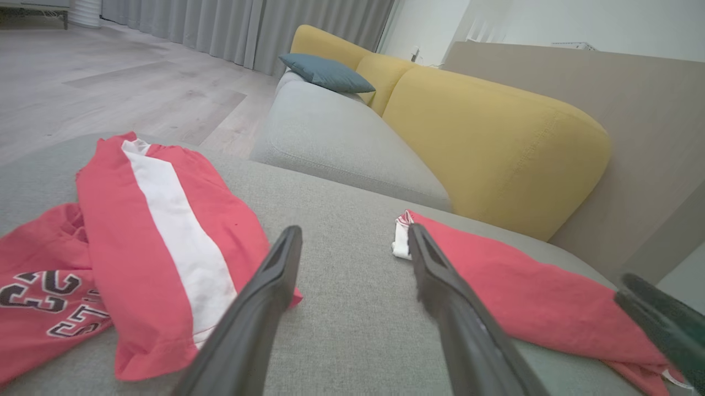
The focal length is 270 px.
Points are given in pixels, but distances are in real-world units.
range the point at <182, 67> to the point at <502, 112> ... 2533 mm
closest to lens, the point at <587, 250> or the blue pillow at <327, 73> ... the point at <587, 250>
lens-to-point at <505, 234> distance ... 583 mm
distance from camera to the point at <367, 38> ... 3369 mm
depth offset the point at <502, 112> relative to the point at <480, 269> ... 434 mm
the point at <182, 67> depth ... 2209 mm
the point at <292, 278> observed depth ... 89 mm
